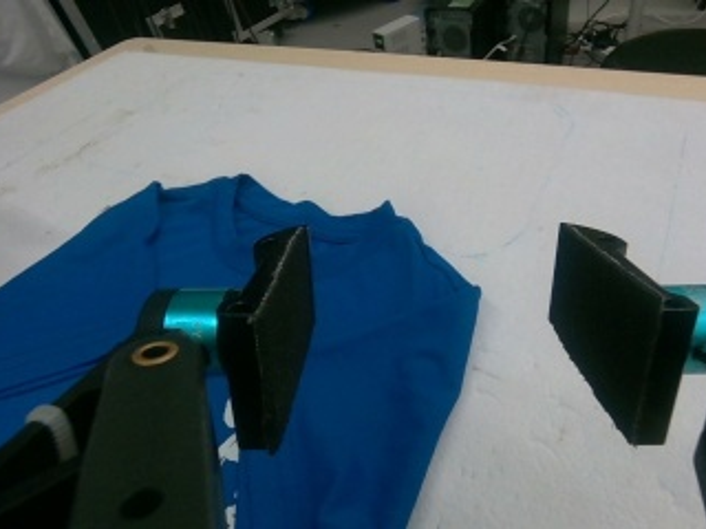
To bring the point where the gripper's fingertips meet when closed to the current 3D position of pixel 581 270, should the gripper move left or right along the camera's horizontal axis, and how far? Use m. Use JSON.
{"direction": "right", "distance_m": 0.029}

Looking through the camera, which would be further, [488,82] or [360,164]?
[488,82]

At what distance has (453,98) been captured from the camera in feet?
1.279

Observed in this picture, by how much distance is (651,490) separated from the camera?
16.4 centimetres

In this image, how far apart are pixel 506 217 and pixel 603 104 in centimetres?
14.5

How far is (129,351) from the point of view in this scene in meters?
0.072

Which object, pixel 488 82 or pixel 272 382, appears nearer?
pixel 272 382

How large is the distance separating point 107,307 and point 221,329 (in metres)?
0.246

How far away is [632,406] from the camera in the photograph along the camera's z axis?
0.077 metres

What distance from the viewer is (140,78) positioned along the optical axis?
57.0 centimetres

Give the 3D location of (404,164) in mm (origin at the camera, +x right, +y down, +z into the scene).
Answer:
(37, -71, 338)

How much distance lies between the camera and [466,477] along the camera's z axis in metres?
0.182

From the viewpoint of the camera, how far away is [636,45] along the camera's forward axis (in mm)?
882

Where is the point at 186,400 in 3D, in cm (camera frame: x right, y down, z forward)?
(-2.1, 1.7, 6.2)

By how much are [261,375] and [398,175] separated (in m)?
0.267

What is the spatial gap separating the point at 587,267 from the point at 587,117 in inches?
11.51

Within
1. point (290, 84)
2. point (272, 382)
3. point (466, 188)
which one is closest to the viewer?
point (272, 382)

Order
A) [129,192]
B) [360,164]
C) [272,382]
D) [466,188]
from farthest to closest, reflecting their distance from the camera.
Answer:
[129,192] > [360,164] > [466,188] > [272,382]

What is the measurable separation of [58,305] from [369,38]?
2.086 metres

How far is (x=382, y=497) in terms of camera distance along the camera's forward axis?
7.03 inches

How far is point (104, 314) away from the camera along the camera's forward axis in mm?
288

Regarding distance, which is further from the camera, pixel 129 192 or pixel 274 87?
pixel 274 87

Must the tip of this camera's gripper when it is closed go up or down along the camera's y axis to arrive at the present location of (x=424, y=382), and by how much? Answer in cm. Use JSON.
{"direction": "down", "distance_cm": 4.4}

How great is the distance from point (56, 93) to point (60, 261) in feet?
1.187

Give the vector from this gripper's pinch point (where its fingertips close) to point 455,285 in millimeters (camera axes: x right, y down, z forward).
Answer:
(35, 4, 127)

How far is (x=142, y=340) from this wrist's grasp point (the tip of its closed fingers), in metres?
0.061

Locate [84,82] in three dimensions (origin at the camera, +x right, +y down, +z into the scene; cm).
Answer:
(-31.9, -21.8, 59.3)
